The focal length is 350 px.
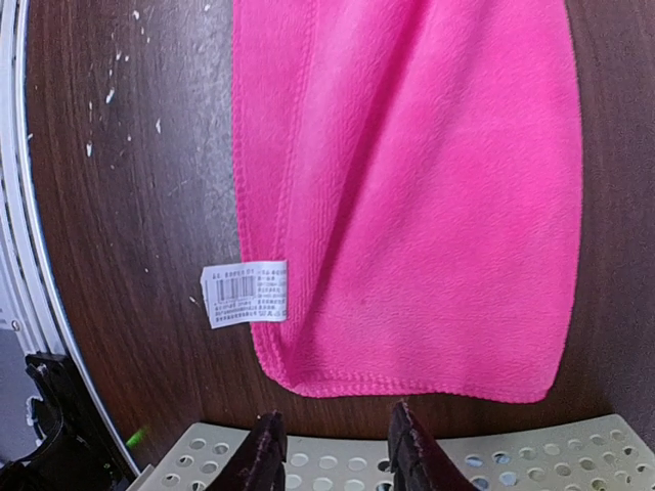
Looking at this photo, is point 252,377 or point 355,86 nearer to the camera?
point 355,86

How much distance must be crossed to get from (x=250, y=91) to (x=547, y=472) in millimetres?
225

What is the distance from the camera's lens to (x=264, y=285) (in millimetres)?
132

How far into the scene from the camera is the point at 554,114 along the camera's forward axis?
11.8 centimetres

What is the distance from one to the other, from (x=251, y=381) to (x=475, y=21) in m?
0.20

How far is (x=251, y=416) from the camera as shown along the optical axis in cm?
18.1

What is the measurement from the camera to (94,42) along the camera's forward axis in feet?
0.47

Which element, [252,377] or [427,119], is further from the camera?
[252,377]

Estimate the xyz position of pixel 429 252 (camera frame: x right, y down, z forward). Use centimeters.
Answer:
(4.0, 0.4, 14.1)

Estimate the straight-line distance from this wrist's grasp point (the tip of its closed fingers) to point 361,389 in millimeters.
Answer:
64

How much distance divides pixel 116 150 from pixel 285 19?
0.11 metres

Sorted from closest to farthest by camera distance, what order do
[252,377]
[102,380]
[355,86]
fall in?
[355,86] < [252,377] < [102,380]

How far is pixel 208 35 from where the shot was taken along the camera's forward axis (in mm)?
136

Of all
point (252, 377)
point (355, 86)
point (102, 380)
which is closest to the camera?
point (355, 86)

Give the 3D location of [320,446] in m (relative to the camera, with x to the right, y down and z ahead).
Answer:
(-0.006, 0.111, 0.168)

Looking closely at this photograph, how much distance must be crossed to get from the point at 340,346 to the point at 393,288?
0.04m

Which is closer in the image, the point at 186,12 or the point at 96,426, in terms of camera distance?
the point at 186,12

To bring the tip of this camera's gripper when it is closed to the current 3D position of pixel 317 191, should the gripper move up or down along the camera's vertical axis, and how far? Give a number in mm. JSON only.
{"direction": "up", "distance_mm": 74}

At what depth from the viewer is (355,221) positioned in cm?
13.7

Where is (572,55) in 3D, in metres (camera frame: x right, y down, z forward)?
(0.102, -0.080, 0.108)

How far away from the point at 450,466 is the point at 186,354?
15.9 centimetres

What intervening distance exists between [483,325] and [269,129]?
126 millimetres

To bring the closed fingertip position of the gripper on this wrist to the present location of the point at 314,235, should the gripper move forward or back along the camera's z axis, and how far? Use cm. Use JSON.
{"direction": "forward", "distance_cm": 4.0}

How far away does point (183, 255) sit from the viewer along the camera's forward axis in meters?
0.16

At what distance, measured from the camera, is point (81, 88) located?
151 millimetres

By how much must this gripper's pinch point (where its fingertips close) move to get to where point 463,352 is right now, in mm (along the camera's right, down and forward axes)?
(57, -6, 52)

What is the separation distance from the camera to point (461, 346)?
0.14 m
